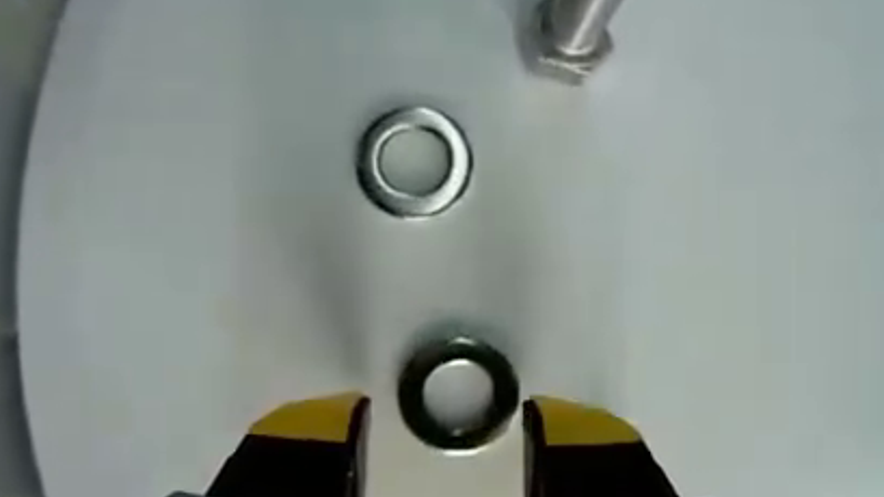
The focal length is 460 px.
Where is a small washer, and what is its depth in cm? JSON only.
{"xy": [420, 117], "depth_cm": 14.2}
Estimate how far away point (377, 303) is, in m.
0.13
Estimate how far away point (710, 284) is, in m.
0.13
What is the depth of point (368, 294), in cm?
13.2
